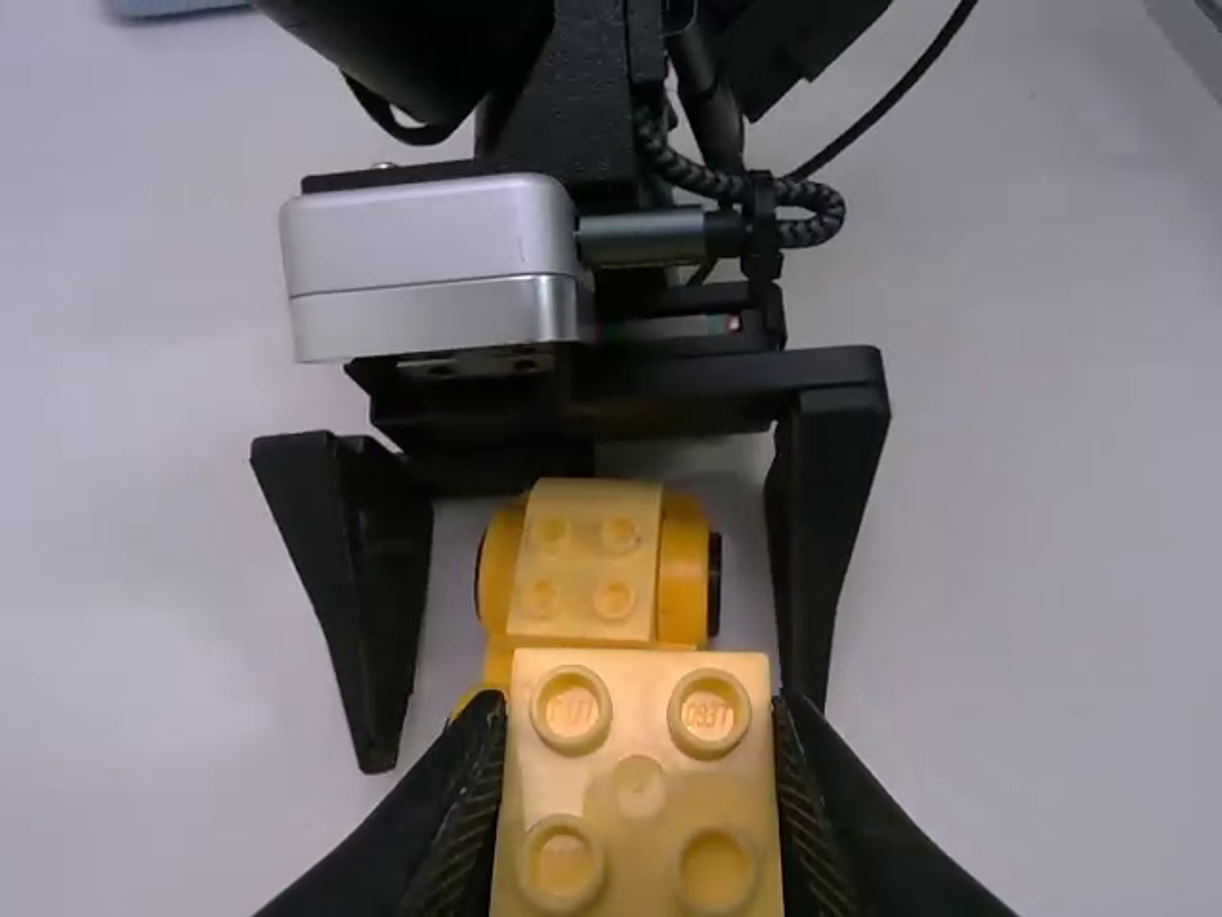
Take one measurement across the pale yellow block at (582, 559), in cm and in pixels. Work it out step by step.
Real span ≈ 3.2 cm
Opposite edges: (518, 556), (656, 564)
Apparent span = √((656 - 518)² + (564 - 556)²) = 138 px
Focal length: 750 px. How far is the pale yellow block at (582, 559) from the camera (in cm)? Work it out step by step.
Distance from the camera = focal length × real span / apparent span = 750 × 3.2 / 138 = 17.4 cm
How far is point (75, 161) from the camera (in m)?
0.345
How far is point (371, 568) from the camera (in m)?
0.174
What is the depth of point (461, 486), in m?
0.216
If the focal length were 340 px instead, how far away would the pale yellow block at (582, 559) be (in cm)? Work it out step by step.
Distance from the camera = focal length × real span / apparent span = 340 × 3.2 / 138 = 7.9 cm
